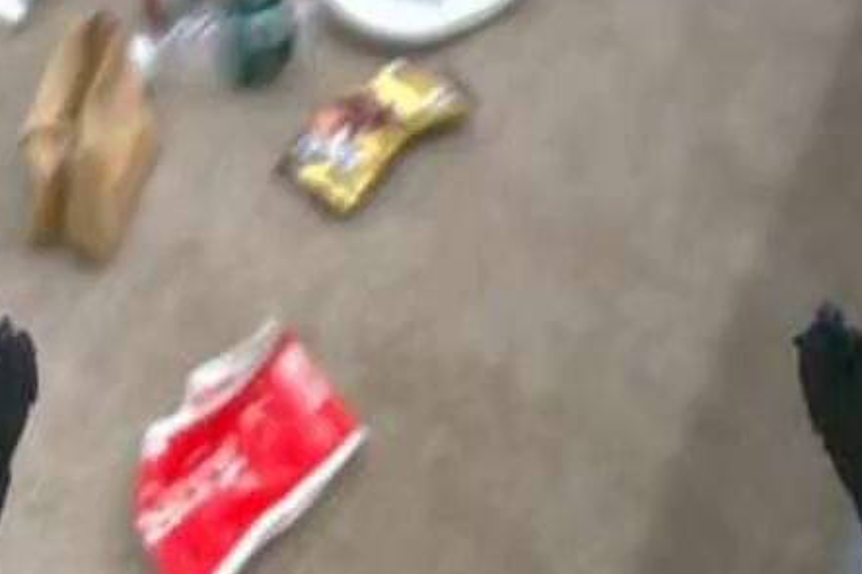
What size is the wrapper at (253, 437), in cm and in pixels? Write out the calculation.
Actual size: about 15.8 cm
Edge pixels: (144, 547), (321, 369)
Apparent size = sqrt((321 - 144)^2 + (547 - 369)^2) = 251 px
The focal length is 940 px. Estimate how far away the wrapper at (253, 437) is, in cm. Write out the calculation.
Distance from the camera = focal length * actual size / apparent size = 940 * 15.8 / 251 = 59.2 cm
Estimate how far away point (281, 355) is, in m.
0.64
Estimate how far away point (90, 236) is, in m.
0.69
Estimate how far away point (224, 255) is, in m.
0.73
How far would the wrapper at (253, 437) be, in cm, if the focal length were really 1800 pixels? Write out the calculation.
Distance from the camera = focal length * actual size / apparent size = 1800 * 15.8 / 251 = 113.3 cm
